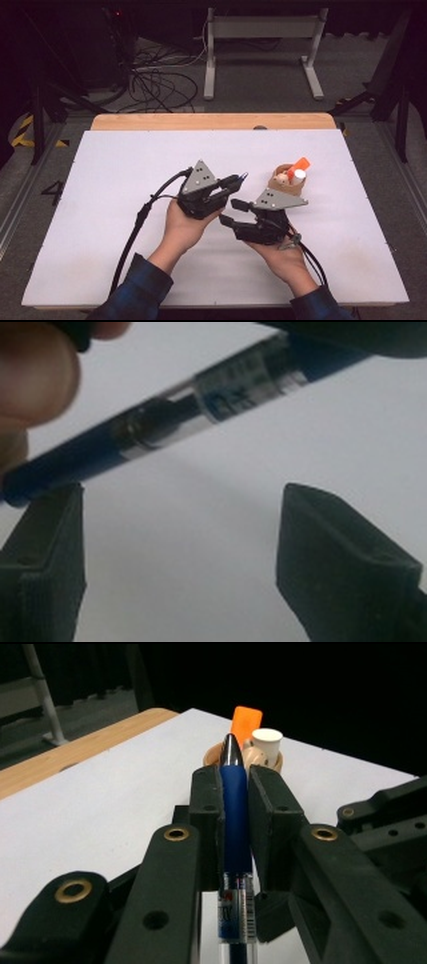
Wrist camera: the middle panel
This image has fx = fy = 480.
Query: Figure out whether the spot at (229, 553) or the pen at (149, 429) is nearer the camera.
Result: The pen at (149, 429).
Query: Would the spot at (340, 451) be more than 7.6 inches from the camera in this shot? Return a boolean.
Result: True
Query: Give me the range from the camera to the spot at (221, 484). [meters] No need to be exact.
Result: 0.27 meters.
